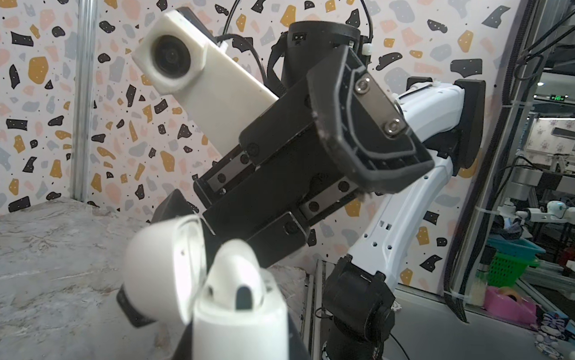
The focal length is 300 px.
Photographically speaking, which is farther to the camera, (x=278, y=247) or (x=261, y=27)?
(x=261, y=27)

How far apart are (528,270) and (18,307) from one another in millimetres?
1290

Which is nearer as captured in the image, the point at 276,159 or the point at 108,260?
the point at 276,159

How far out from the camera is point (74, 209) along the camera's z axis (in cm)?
72.1

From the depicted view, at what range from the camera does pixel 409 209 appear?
45.2 cm

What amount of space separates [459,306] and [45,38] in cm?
111.3

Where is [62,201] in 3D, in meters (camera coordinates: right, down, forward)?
(-0.627, 0.058, 0.747)

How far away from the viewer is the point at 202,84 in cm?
16.8

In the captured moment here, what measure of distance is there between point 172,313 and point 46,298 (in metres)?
0.53

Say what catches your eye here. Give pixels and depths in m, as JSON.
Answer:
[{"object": "lid", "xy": [163, 269], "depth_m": 0.064}]

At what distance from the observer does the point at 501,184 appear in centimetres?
68.7

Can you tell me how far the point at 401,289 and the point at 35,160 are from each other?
95.4 cm

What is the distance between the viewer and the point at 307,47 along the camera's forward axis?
22.7cm

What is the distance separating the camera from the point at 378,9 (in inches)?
27.24

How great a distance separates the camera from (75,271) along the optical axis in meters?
0.51

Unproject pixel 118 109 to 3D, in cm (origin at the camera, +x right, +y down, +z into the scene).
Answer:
(-49.2, -18.9, 79.1)

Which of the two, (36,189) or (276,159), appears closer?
(276,159)

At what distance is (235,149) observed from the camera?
183 mm
